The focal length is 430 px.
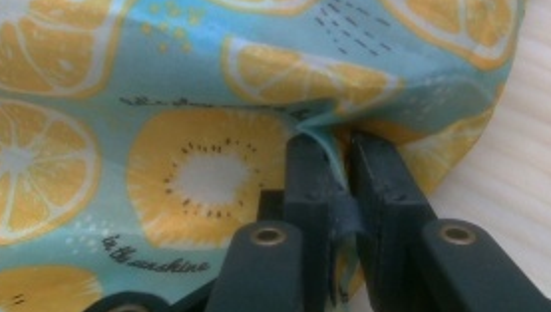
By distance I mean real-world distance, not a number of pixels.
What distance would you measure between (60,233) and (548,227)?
0.134 m

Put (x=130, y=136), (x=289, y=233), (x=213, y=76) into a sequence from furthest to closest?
(x=130, y=136) → (x=213, y=76) → (x=289, y=233)

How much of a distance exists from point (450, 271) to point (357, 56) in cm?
5.0

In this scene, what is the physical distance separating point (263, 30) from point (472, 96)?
0.169 feet

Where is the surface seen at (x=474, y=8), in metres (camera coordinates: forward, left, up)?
(0.102, -0.049, 0.036)

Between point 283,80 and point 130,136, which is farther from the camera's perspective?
point 130,136

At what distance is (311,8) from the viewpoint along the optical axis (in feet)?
0.331

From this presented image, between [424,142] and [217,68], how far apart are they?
0.053 metres

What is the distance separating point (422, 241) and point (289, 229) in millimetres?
22

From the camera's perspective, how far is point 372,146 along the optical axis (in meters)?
0.094

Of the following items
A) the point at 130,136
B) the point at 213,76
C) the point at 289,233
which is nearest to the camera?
the point at 289,233

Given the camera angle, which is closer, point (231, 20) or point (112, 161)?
point (231, 20)

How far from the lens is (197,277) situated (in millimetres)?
102

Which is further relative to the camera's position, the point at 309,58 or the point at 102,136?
the point at 102,136

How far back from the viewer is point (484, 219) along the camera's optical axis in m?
0.125

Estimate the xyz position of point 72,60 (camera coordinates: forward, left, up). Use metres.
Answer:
(0.102, 0.048, 0.022)

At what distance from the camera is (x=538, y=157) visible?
0.132 m

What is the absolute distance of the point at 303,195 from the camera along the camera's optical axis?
0.079 m

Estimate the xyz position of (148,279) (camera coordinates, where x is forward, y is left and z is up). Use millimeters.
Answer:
(102, 29, -28)

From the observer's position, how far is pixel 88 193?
0.382ft

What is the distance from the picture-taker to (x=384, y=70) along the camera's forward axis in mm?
92

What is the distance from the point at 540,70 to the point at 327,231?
0.116 m

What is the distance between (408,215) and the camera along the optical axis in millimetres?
74
